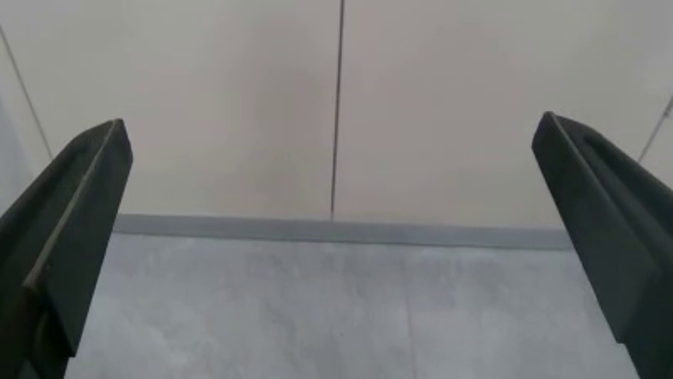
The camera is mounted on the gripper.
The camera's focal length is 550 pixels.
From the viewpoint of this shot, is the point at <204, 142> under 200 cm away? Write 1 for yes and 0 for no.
1
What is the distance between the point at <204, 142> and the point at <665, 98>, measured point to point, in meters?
My estimate is 0.608 m.
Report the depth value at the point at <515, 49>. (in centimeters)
It's 66.4 cm away.
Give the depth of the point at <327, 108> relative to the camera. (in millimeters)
Around 730 mm.
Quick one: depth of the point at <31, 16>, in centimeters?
Roughly 61.8 cm from the viewpoint.
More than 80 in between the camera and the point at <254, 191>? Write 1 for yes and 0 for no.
0
